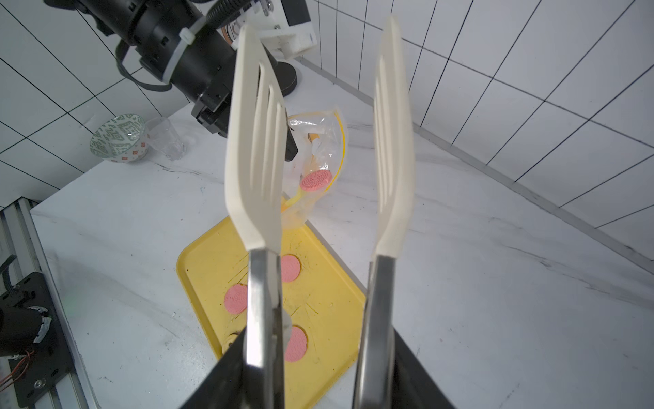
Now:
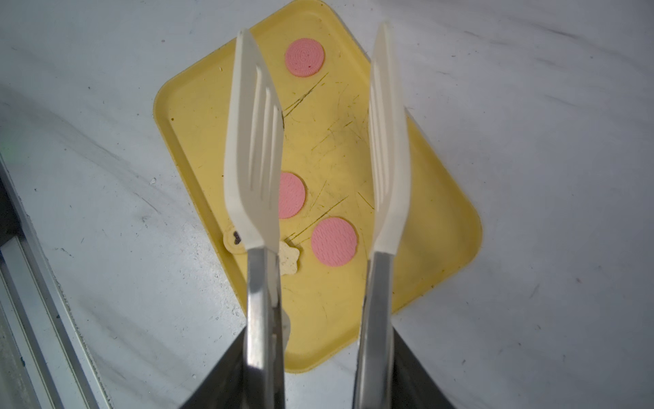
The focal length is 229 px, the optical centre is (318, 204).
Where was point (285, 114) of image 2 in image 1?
hidden
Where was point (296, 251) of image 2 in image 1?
hidden
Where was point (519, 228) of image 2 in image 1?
[402, 311]
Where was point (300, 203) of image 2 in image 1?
hidden
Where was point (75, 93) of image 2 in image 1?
[122, 260]
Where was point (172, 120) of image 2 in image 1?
[187, 270]
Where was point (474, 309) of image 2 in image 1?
hidden
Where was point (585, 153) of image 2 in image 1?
[429, 259]
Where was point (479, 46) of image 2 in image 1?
[365, 204]
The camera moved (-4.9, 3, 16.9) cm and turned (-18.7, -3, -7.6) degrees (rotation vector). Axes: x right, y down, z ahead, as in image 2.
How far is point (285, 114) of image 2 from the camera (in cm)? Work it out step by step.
Same point in image 1: hidden, so can't triangulate
Depth ~ 24.5 cm
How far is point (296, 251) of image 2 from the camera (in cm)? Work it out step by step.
Same point in image 1: hidden, so can't triangulate
Depth ~ 21.4 cm
